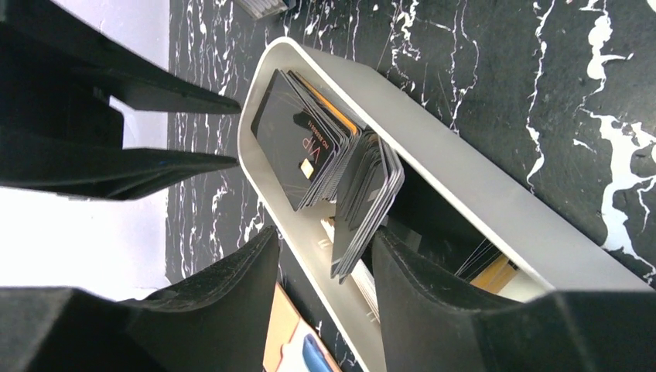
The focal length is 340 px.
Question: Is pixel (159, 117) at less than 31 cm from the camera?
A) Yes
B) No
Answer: B

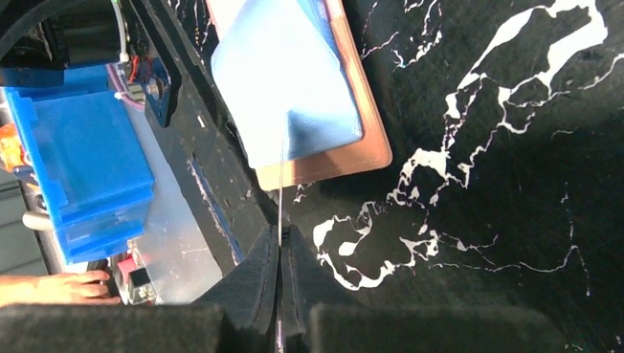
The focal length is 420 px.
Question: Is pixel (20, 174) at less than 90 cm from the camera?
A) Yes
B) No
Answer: A

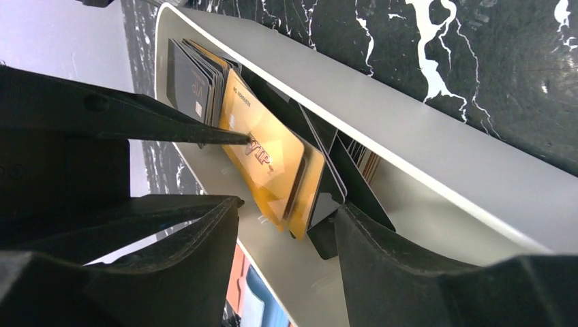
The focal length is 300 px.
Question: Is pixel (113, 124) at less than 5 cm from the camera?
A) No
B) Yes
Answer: A

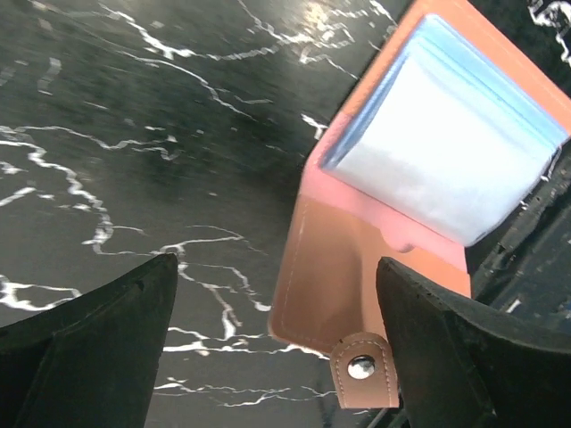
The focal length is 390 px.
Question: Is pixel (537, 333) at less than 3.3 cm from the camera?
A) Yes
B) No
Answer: B

